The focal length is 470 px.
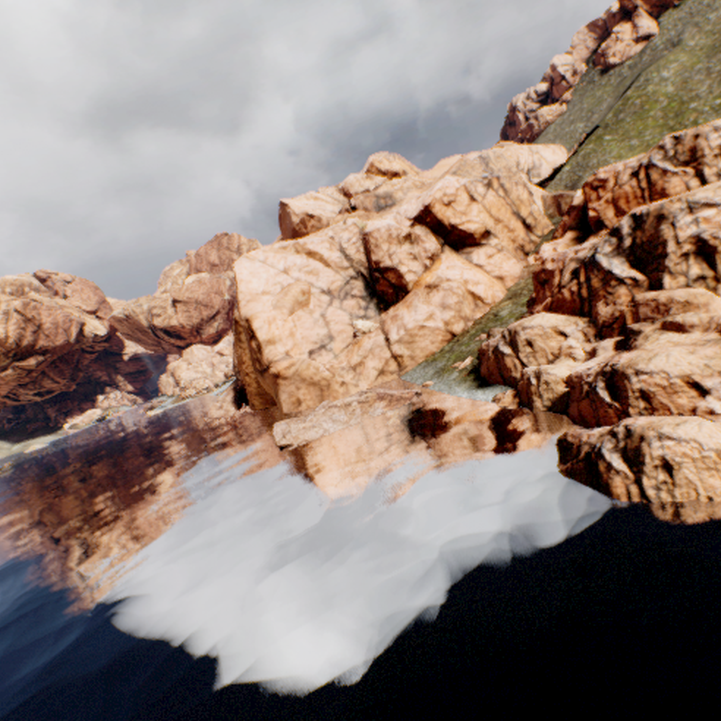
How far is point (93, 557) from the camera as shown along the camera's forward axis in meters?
28.5

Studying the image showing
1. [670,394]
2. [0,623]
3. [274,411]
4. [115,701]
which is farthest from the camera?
[274,411]

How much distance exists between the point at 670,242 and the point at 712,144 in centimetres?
2891

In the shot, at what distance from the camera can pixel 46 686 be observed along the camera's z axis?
55.4 ft

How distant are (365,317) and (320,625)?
1983 inches

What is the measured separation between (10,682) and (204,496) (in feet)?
51.2

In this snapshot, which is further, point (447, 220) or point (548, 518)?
point (447, 220)

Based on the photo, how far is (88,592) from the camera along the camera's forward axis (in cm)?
2373

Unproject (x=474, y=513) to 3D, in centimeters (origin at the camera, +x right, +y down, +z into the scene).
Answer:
(466, 629, 1860)

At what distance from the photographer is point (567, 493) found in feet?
58.3

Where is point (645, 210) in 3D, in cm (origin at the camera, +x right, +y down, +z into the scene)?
(1729, -903, 2825)

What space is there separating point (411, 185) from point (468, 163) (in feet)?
39.7

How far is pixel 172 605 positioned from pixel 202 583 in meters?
1.45

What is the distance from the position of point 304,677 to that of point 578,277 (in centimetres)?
2840

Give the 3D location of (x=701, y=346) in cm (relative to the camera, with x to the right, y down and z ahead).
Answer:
(1518, -60, 2025)

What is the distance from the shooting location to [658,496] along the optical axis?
15337 mm

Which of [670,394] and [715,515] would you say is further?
[670,394]

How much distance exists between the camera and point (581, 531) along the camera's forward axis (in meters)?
15.2

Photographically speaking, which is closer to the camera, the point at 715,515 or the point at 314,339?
the point at 715,515

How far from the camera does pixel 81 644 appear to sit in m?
19.0

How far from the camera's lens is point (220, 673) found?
14.4 metres

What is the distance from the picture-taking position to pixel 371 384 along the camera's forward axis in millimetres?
52334

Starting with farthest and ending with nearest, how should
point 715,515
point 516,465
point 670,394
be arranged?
point 516,465 → point 670,394 → point 715,515
